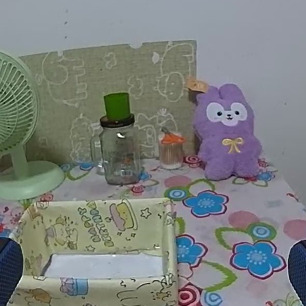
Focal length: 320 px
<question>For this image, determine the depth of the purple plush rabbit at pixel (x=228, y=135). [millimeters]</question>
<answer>The camera is 654 millimeters from the purple plush rabbit at pixel (x=228, y=135).</answer>
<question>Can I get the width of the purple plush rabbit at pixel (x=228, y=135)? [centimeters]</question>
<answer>Roughly 12.4 centimeters.</answer>
